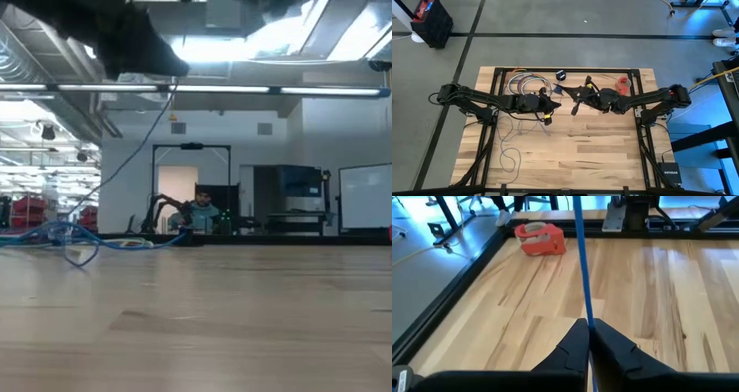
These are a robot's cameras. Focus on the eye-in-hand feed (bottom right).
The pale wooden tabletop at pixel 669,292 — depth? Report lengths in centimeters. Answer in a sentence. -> The camera sees the pale wooden tabletop at pixel 669,292 at a depth of 40.6 cm.
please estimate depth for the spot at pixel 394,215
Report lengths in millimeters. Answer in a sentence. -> Seen from the camera, the spot at pixel 394,215 lies at a depth of 3785 mm.
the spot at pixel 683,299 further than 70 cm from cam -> no
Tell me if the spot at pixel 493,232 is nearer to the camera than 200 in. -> yes
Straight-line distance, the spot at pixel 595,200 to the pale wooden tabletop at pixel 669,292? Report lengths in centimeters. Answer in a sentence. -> The spot at pixel 595,200 and the pale wooden tabletop at pixel 669,292 are 288.6 cm apart.
